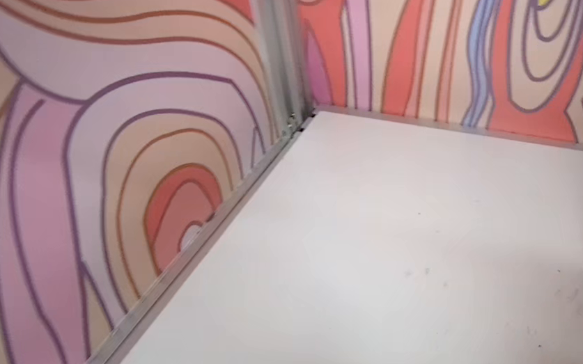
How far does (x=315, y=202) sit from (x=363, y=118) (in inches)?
5.25

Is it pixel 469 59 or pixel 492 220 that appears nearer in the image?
pixel 492 220

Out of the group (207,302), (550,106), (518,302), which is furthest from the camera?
(550,106)

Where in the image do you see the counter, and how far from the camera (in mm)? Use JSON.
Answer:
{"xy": [391, 352], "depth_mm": 289}

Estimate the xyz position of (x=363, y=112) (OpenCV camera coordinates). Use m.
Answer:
(0.088, -0.076, 0.550)

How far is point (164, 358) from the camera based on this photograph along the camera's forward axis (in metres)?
0.326

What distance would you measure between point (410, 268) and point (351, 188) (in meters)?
0.105

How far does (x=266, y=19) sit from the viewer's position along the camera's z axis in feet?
1.691

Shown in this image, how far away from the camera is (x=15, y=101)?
1.077 ft

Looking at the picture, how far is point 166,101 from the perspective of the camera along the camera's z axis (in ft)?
1.415

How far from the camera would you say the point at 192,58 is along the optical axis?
44.9cm

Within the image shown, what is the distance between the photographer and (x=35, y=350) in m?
0.364

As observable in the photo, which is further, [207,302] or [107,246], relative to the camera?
[107,246]

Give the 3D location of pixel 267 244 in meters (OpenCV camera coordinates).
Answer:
(-0.015, 0.047, 0.387)

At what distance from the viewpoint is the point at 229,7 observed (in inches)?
18.89

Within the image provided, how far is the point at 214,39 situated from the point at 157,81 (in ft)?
0.260

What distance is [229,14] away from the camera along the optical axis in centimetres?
48.1

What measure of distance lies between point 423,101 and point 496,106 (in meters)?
0.081
